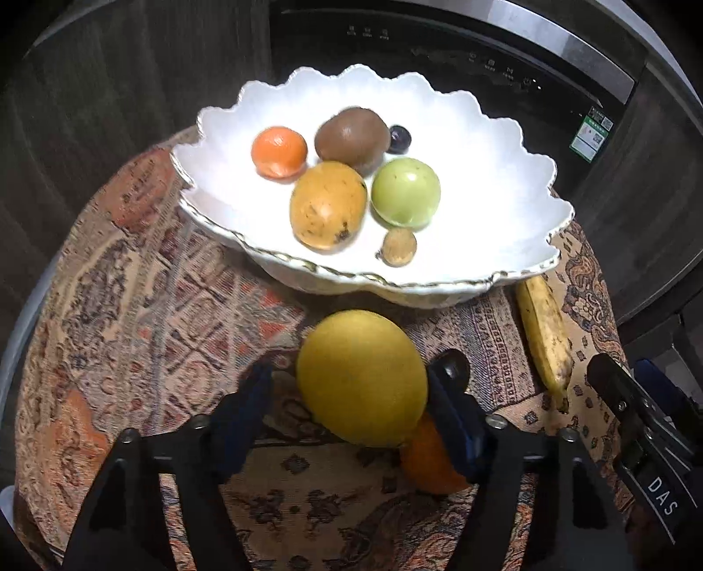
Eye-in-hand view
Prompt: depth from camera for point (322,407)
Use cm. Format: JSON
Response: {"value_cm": 10.3}

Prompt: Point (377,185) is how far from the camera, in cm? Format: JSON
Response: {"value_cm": 16.3}

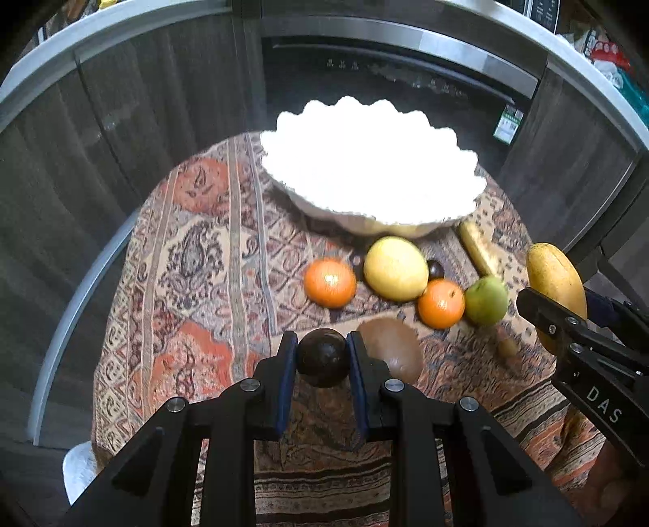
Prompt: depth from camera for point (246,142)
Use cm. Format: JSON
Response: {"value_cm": 38.3}

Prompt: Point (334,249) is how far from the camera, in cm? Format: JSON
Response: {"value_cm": 26.9}

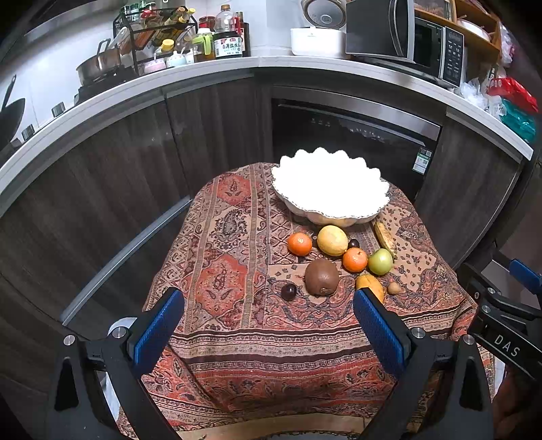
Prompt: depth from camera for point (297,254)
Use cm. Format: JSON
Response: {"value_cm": 38.3}

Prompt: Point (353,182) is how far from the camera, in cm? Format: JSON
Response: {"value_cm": 52.7}

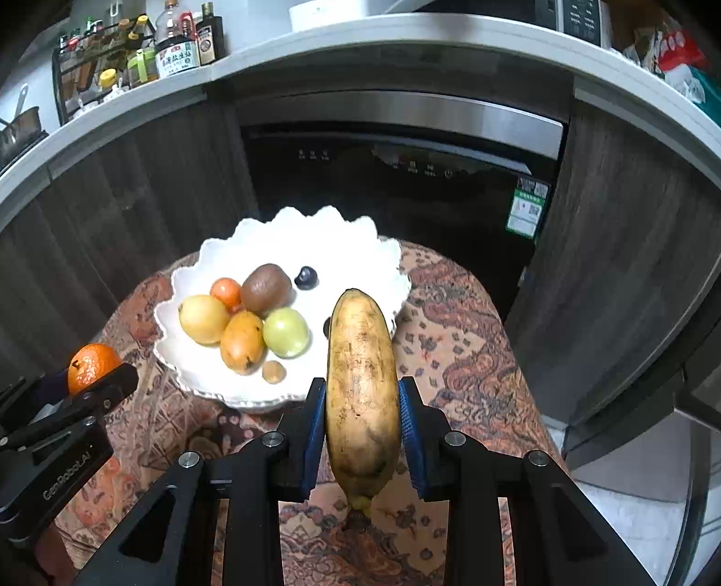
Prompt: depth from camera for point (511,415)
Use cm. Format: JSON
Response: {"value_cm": 23.3}

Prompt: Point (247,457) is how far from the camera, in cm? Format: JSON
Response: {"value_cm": 6.5}

